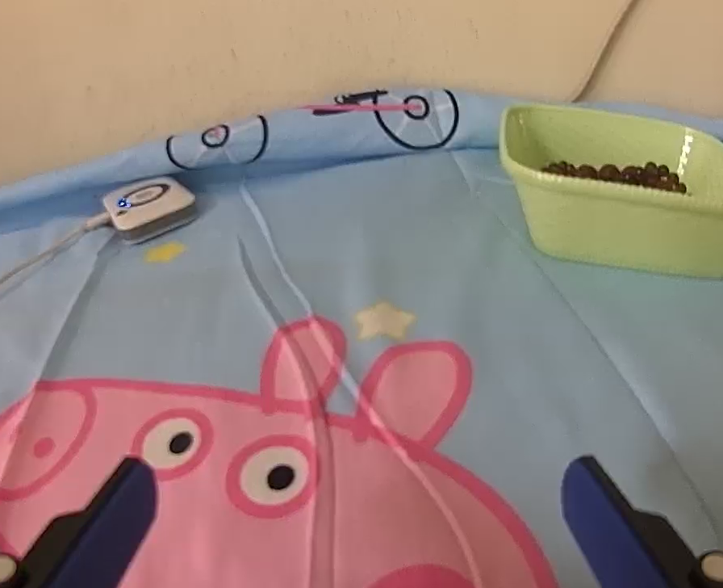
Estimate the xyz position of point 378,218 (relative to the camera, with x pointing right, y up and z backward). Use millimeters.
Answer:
(11, 47, -307)

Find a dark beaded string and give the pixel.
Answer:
[616,172]

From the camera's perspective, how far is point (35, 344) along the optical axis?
0.756 feet

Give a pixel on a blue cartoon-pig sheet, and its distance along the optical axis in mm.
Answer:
(269, 546), 141 mm

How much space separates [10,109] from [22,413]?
30.2 cm

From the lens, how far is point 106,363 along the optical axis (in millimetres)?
215

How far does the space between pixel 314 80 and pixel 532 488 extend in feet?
1.14

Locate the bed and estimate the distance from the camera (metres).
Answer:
(431, 303), 0.236 metres

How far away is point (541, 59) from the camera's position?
1.288 feet

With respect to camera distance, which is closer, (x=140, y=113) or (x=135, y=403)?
(x=135, y=403)

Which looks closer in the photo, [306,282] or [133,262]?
[306,282]

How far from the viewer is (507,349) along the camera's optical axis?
20.7cm

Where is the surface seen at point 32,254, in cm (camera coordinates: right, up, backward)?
(-24.8, 3.5, -31.8)

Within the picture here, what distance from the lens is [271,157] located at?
369 mm

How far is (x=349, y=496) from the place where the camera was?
155mm

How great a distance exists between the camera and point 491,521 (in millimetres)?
143

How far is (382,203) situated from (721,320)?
0.721ft

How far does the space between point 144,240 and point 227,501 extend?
0.22m

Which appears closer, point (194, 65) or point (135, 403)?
point (135, 403)

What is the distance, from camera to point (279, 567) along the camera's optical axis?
13.5 cm
